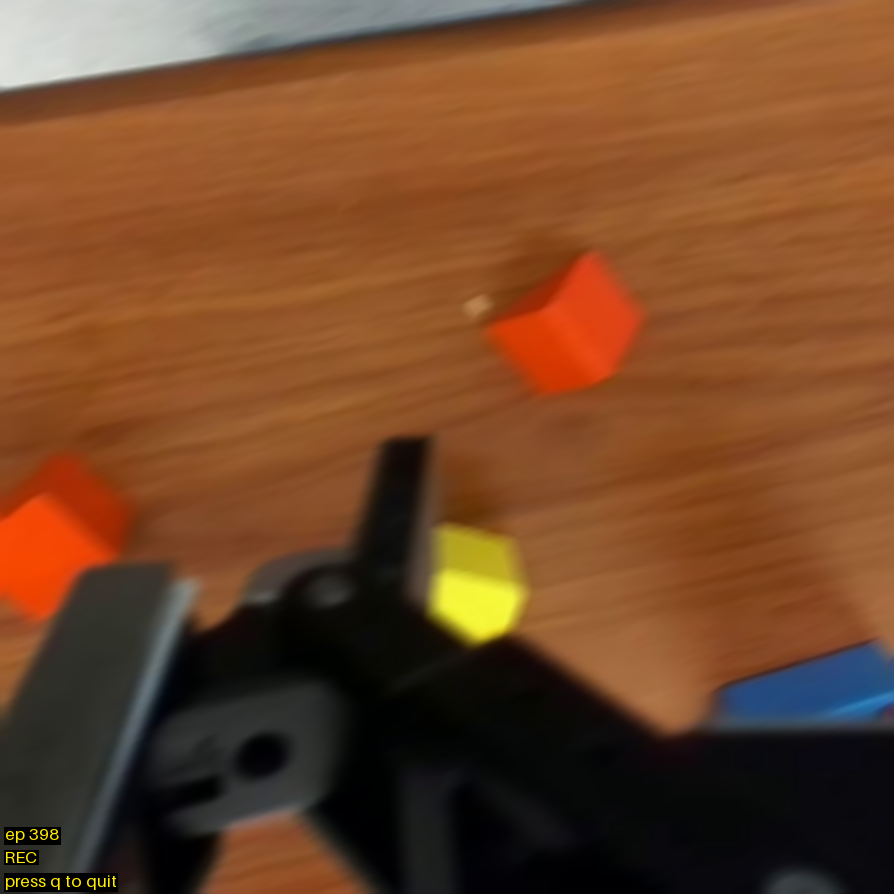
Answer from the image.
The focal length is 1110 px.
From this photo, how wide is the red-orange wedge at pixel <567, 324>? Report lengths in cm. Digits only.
3.9

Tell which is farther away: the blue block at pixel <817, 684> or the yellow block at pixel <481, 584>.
blue block

